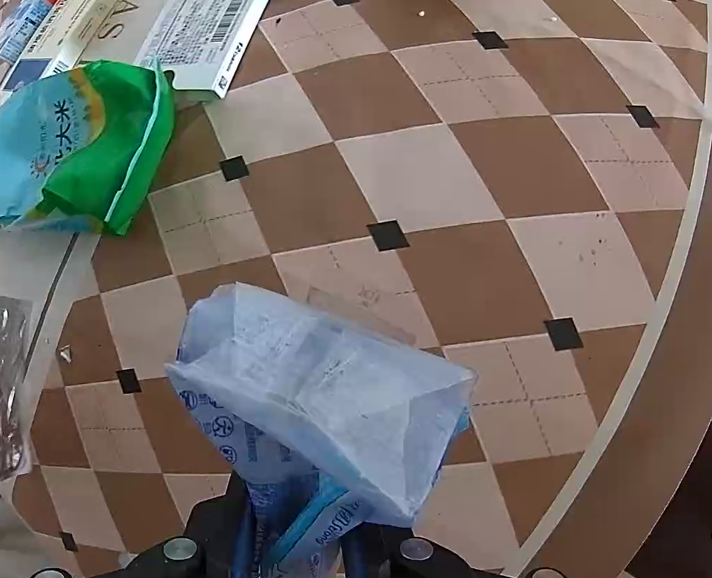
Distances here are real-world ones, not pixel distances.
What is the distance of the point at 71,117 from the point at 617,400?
1.027ft

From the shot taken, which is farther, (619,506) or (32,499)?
(32,499)

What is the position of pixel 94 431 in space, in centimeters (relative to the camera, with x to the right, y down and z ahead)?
(-14.7, 7.8, 20.6)

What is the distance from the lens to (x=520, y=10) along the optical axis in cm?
19.4

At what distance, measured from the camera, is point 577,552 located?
0.151 meters

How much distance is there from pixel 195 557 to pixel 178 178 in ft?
0.657

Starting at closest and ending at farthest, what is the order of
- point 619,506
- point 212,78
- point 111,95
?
1. point 619,506
2. point 111,95
3. point 212,78

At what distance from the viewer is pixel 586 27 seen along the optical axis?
0.185 metres

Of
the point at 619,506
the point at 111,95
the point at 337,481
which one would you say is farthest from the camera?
the point at 111,95

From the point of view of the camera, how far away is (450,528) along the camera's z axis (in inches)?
6.50

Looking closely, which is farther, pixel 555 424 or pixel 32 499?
pixel 32 499

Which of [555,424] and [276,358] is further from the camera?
[555,424]

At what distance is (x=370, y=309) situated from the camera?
0.612 ft

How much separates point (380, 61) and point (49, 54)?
0.847ft

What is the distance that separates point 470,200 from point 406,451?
0.138 m

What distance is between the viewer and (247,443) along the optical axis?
0.074 metres

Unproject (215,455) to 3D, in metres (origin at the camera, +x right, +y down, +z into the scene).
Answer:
(-0.067, 0.079, 0.190)

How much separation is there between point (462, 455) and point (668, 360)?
0.343ft

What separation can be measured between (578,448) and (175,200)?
228 millimetres

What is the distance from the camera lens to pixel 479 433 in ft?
0.558

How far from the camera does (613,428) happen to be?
15.8 cm

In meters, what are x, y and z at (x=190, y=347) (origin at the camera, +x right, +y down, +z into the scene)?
(-0.030, 0.010, 0.075)

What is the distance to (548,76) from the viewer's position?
0.610ft
